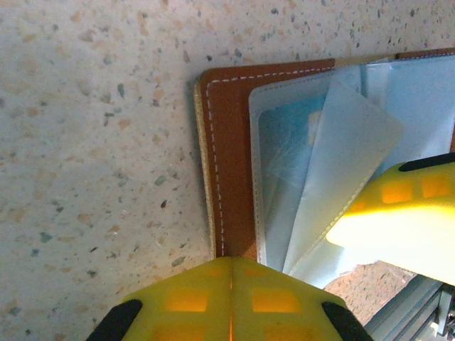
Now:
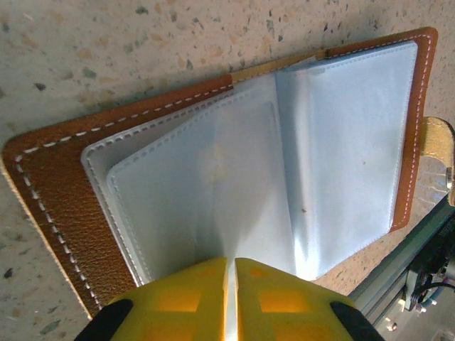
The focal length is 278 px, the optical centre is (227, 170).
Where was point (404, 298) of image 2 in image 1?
[437, 321]
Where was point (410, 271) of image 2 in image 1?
[443, 293]
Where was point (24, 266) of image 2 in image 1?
[173, 200]
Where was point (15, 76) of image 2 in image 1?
[197, 48]
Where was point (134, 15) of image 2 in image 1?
[270, 14]
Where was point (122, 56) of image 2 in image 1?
[258, 43]
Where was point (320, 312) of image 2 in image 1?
on the gripper
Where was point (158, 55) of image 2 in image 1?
[279, 46]
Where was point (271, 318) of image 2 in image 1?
on the gripper
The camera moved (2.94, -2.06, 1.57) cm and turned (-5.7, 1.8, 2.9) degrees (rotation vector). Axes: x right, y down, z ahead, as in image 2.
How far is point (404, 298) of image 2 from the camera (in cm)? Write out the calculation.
Same point in image 1: (437, 321)
Lens distortion: small
With the camera's turn undone = (437, 321) rotated by (5.7, -1.8, -2.9) degrees = (421, 274)
Disparity in y = 274 - 298 = -24 px
Pixels from centre = 274 - 170 = 104 px
Depth = (focal length * move down - pixels from centre * move ahead) / disparity = (278 * (-2.06) - 104 * 1.57) / (-24) = (-572.68 - 163.28) / (-24) = -735.96 / (-24) = 30.7 cm
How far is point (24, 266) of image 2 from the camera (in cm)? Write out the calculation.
Same point in image 1: (173, 200)
Lens distortion: small
With the camera's turn undone = (173, 200) rotated by (5.7, -1.8, -2.9) degrees = (165, 175)
Disparity in x = 165 - 24 = 141 px
Pixels from centre = 165 - 227 = -62 px
Depth = (focal length * move right - pixels from centre * move ahead) / disparity = (278 * 2.94 - (-62) * 1.57) / 141 = (817.32 - (-97.34)) / 141 = 914.66 / 141 = 6.5 cm
